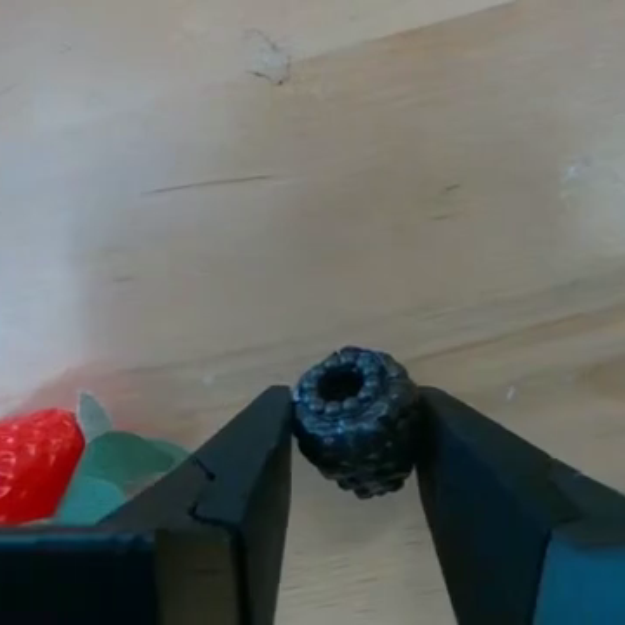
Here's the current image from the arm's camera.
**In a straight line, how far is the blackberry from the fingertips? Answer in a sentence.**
The straight-line distance between the gripper tips and the blackberry is 0.7 inches.

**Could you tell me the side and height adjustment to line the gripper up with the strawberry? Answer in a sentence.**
For the TCP to aim directly at the strawberry, the required in-plane correction is 2.4 inches to the left and 0.1 inches down.

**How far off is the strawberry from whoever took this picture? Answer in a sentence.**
The distance between the lens and the strawberry is 3.8 inches.

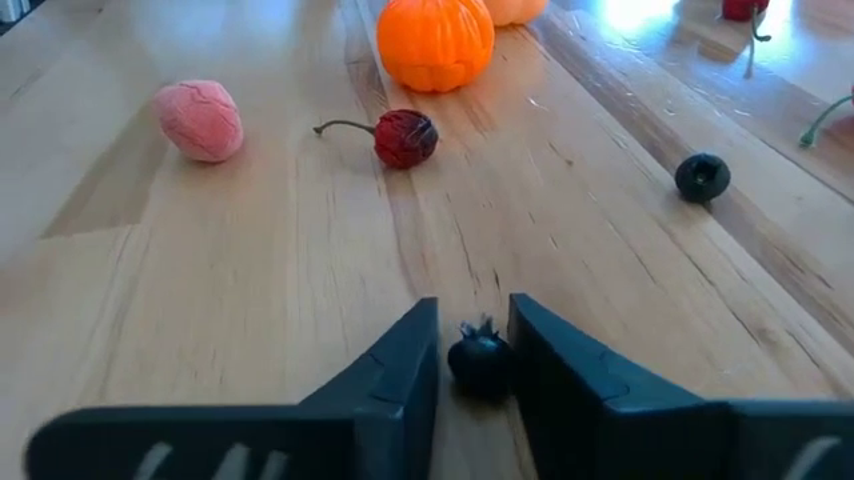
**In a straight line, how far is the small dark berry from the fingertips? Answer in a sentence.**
The straight-line distance between the gripper tips and the small dark berry is 0.6 inches.

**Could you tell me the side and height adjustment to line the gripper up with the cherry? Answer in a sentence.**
For the TCP to aim directly at the cherry, the required in-plane correction is 0.8 inches to the left and 1.4 inches up.

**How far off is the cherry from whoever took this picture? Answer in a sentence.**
The distance between the lens and the cherry is 6.1 inches.

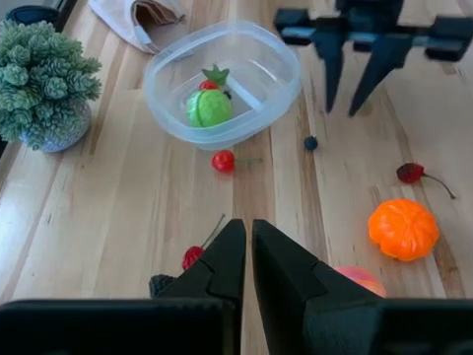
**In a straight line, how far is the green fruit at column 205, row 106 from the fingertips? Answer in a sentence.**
The straight-line distance between the gripper tips and the green fruit at column 205, row 106 is 10.6 inches.

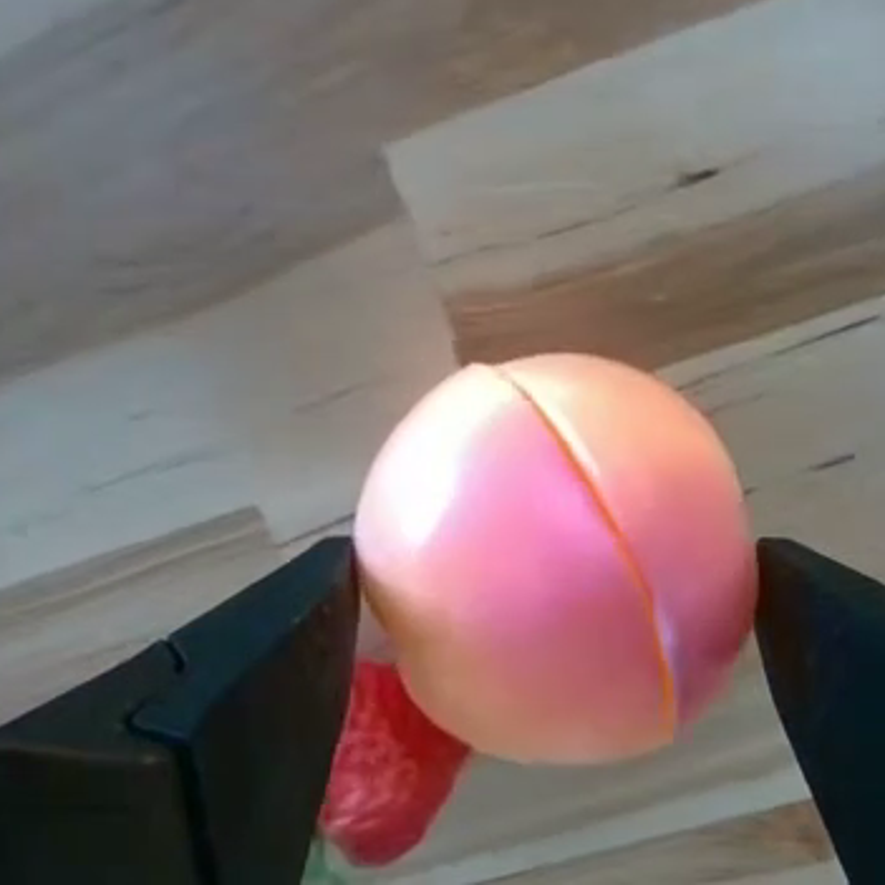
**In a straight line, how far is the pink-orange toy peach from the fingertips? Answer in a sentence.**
The straight-line distance between the gripper tips and the pink-orange toy peach is 0.7 inches.

